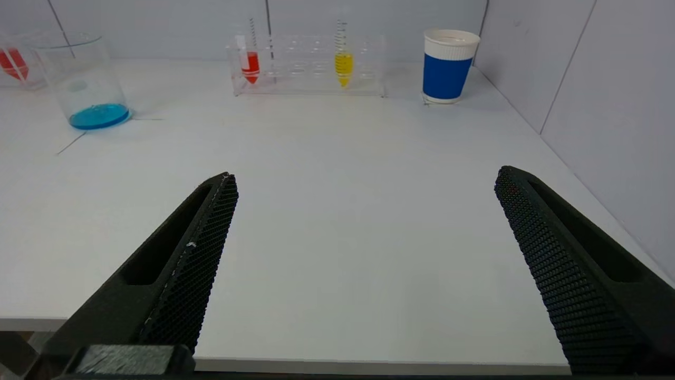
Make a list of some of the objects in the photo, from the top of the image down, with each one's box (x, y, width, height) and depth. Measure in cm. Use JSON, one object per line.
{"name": "tube with red liquid", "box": [236, 15, 24, 69], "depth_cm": 51.9}
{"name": "tube with yellow liquid", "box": [334, 19, 20, 69], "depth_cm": 51.3}
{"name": "blue white paper cup", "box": [423, 29, 57, 74], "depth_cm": 47.4}
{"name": "clear plastic cup", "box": [28, 32, 103, 98], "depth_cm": 40.0}
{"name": "clear test tube rack", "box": [227, 35, 160, 62], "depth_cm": 56.1}

